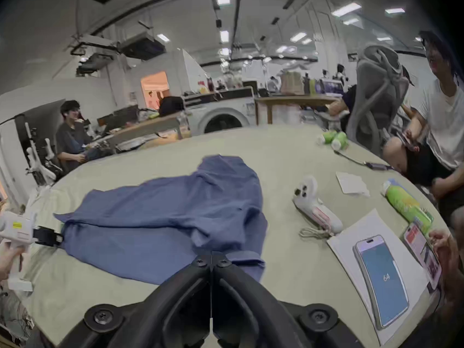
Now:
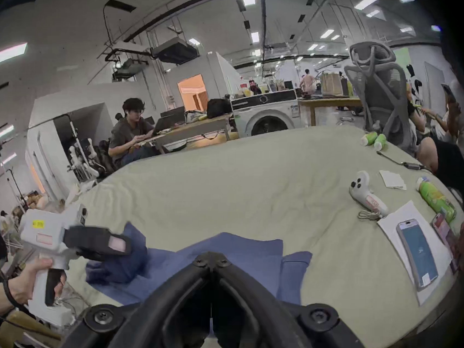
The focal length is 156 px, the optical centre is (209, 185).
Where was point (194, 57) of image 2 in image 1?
[160, 53]
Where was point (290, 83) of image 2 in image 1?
[254, 82]
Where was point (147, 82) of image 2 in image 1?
[110, 78]
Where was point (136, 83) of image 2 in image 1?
[99, 78]
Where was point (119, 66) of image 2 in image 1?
[83, 61]
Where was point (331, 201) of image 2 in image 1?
[268, 214]
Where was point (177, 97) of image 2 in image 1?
[139, 94]
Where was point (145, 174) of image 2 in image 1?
[89, 179]
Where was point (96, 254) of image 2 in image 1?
moved
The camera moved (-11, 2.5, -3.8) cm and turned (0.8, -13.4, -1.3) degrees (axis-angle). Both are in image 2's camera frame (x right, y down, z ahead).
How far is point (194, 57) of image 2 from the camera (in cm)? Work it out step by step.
Same point in image 1: (160, 53)
Lens distortion: too large to triangulate
Depth ≈ 489.8 cm
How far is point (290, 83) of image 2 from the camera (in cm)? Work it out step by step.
Same point in image 1: (254, 82)
Lens distortion: too large to triangulate
Depth ≈ 572.0 cm
